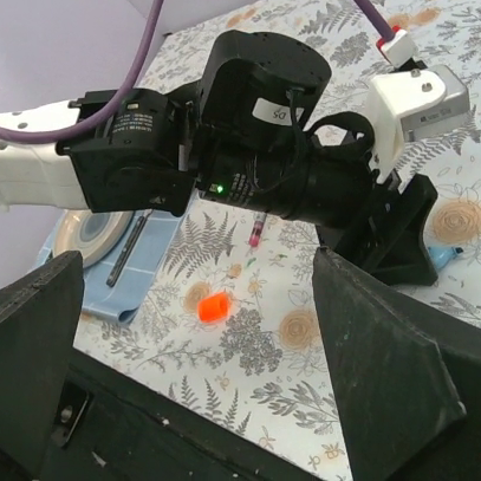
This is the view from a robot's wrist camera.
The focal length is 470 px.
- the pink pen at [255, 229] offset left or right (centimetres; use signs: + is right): 6.3
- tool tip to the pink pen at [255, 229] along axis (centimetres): 24.6
